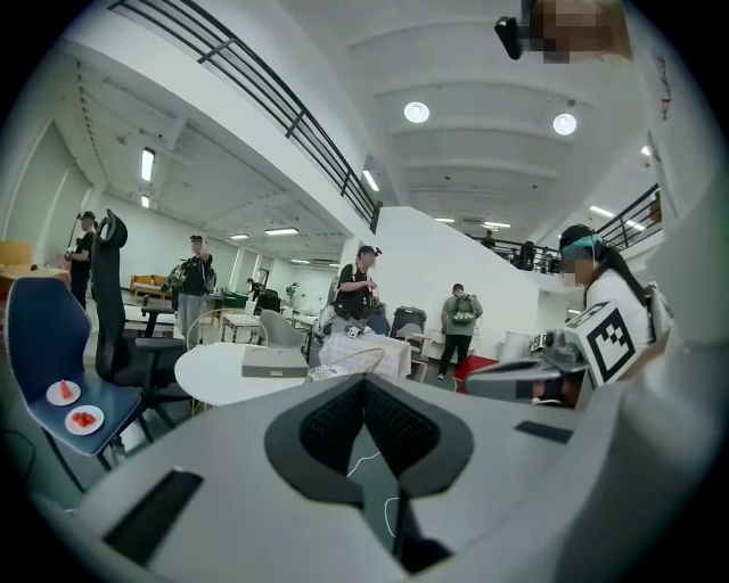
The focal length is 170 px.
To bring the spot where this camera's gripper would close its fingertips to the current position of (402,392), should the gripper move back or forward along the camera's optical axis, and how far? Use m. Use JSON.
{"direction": "back", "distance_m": 0.032}

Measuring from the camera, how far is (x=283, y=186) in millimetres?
2482

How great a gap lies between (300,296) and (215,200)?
14.946ft

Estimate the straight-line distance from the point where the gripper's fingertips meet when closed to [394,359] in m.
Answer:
1.287

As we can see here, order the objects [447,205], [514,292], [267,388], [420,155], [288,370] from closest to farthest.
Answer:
[267,388], [288,370], [514,292], [420,155], [447,205]

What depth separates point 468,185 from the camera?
17.202 feet

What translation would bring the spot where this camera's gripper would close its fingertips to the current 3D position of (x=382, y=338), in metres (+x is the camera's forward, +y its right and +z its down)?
(1.728, 0.199, 0.483)

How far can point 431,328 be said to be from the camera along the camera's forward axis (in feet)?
11.115

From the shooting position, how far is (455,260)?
11.567ft

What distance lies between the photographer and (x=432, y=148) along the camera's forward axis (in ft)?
13.856

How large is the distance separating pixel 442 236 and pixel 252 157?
3865mm

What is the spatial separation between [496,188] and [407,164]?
3.439 m

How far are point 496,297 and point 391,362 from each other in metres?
3.125

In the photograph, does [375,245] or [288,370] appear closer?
[288,370]

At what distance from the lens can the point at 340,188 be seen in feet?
10.267

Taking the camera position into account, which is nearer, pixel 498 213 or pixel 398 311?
pixel 398 311

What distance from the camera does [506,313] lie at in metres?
2.911

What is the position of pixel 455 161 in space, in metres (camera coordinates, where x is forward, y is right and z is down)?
(4.419, 2.973, -4.188)

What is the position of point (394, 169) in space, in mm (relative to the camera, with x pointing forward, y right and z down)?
(4944, 1033, -3991)

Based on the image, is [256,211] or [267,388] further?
[256,211]

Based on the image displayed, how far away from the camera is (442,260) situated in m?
3.627

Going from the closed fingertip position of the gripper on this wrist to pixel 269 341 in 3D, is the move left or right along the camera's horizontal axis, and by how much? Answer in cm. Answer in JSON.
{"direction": "left", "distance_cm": 80.0}

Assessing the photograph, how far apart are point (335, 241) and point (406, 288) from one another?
88.88 inches

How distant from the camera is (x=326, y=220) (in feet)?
11.854

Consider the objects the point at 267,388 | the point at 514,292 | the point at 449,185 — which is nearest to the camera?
the point at 267,388

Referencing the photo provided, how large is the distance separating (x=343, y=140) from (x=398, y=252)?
2.839m

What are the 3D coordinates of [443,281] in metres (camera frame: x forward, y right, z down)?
(3.524, 1.739, -0.177)
